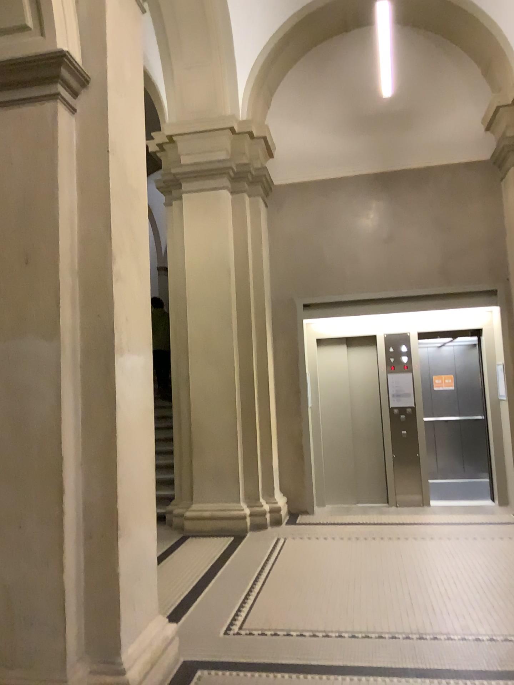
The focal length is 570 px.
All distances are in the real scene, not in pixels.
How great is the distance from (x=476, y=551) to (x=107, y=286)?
373cm

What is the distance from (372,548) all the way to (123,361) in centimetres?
315

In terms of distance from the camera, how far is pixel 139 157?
11.1 feet

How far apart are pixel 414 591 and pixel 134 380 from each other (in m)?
2.62

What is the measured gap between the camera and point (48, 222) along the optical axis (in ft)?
9.25

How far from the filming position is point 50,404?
2.70m

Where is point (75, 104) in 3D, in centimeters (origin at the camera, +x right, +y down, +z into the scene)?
(-91, -116, 287)

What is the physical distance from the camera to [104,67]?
121 inches

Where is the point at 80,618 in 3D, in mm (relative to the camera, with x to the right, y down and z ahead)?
(-845, 1363, 2736)

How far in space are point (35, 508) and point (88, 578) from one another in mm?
441

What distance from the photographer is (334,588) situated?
13.9ft

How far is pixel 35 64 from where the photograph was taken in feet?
9.32

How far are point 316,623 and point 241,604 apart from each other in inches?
24.4

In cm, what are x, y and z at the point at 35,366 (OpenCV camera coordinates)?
(-107, 15, 274)

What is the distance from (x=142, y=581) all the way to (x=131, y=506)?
40 cm

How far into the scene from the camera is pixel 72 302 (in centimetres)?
279

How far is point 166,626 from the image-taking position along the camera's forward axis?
10.9 feet

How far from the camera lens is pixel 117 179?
10.1ft
